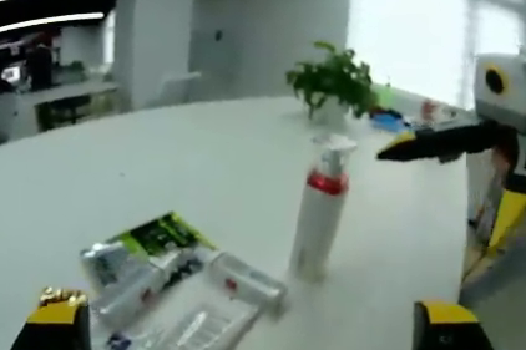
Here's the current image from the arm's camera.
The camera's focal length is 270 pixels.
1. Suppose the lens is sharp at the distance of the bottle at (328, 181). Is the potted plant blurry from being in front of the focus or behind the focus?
behind the focus
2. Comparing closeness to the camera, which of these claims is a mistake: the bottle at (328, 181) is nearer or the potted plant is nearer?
the potted plant is nearer
